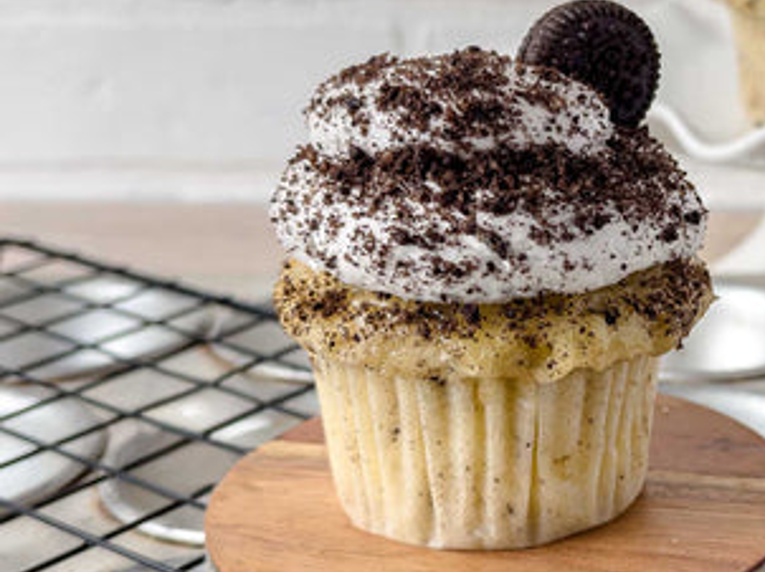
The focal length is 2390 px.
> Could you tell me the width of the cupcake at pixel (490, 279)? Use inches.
2.9 in
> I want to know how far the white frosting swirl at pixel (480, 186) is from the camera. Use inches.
16.1 in
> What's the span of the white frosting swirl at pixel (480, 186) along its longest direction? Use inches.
2.8 in
